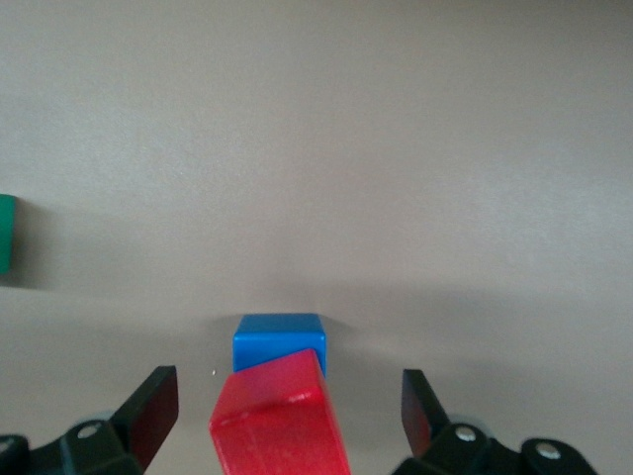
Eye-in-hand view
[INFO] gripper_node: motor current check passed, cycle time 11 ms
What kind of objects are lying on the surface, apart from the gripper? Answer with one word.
Blocks

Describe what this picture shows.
A robot gripper with two black fingers is open around a red block, with a blue block just behind it and part of a green one at the edge of a plain pale surface.

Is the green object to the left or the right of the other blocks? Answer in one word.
Left

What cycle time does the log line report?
The log line reports a cycle time of 11 ms.

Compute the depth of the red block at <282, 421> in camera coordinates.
0.153 m.

